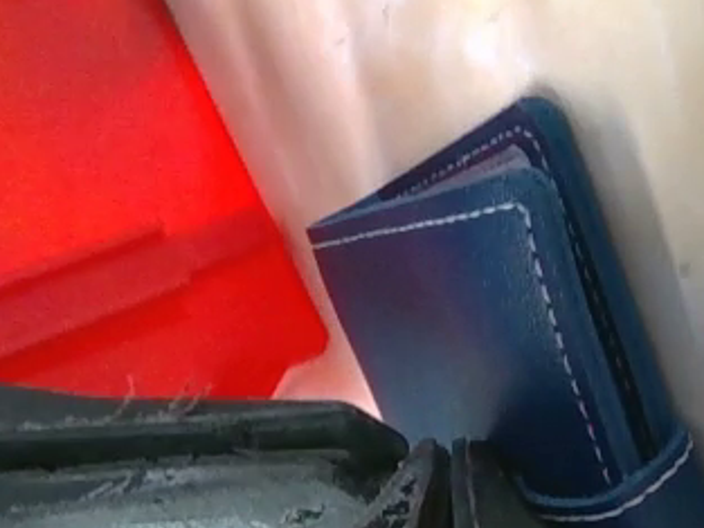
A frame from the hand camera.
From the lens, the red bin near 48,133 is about 9.1 in away.
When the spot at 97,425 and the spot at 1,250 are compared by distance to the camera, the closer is the spot at 97,425.
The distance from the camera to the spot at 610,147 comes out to 4.4 in.
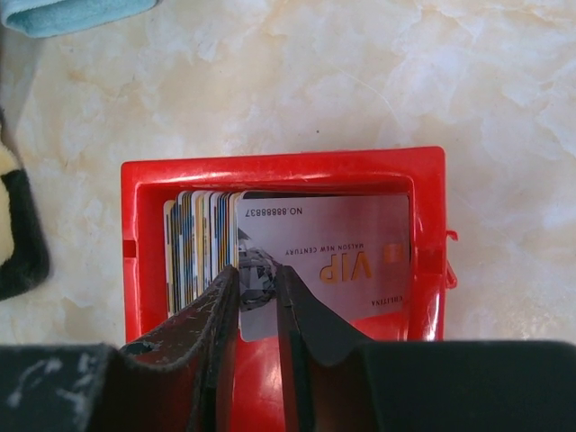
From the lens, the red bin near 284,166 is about 5.2 in away.
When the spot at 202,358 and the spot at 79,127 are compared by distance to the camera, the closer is the spot at 202,358.
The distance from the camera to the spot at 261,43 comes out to 8.5 in.
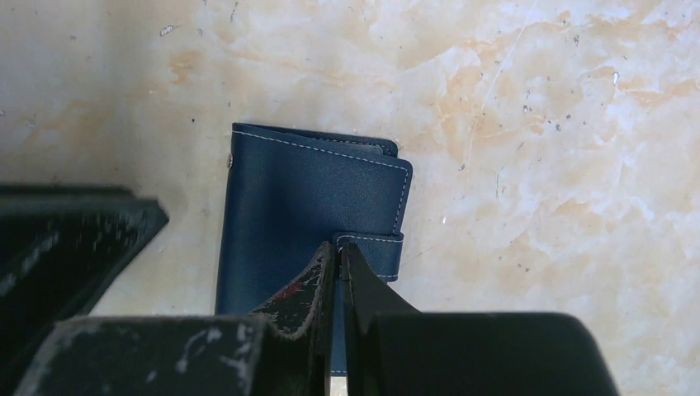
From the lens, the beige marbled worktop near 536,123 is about 7.0 in away.
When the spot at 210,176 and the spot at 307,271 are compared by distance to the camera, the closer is the spot at 307,271.
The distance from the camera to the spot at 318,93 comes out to 6.2 in.
